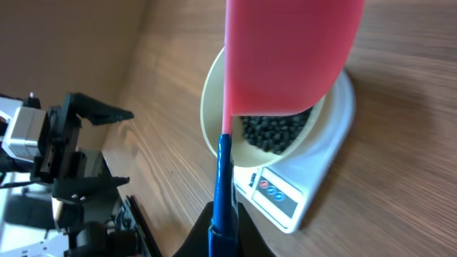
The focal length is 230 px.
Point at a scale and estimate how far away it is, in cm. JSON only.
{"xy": [278, 186], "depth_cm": 30.1}
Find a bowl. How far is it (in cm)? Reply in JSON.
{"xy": [250, 156], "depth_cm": 28.4}
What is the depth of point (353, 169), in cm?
25.9
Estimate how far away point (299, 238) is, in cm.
29.2
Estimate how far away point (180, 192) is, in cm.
50.1
